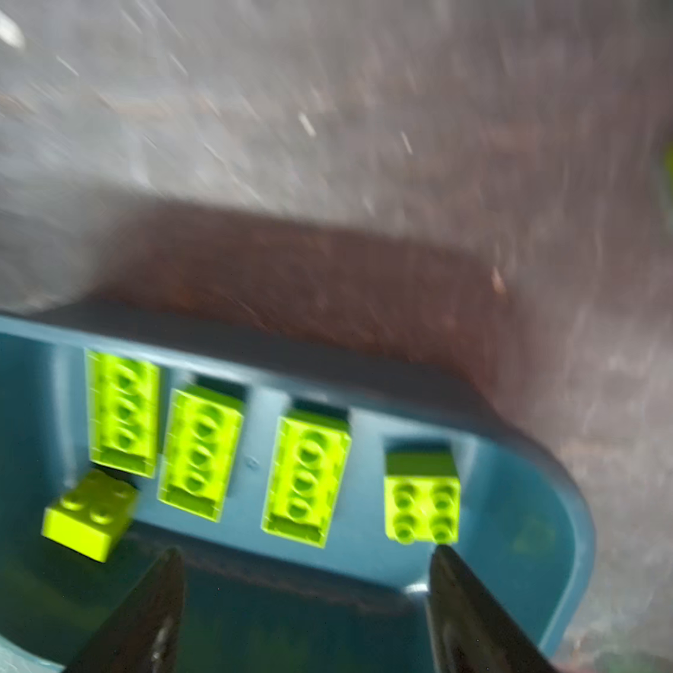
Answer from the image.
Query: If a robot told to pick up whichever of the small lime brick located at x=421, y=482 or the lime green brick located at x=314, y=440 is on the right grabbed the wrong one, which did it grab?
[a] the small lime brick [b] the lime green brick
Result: b
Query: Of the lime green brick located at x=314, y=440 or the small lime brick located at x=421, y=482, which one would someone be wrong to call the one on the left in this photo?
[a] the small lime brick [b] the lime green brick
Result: a
